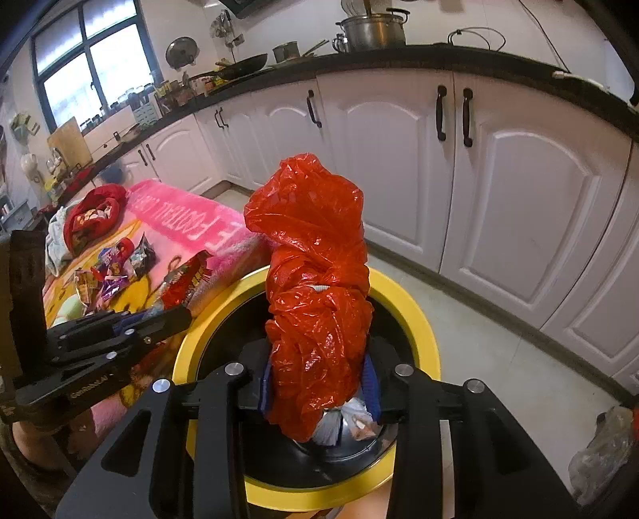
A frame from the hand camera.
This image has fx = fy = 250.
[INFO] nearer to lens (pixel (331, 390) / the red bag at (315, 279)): Pixel (331, 390).
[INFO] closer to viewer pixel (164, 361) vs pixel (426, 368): Pixel (426, 368).
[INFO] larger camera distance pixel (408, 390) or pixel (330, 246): Pixel (330, 246).
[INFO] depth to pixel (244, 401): 0.066 m.
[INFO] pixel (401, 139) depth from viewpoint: 0.517 m.
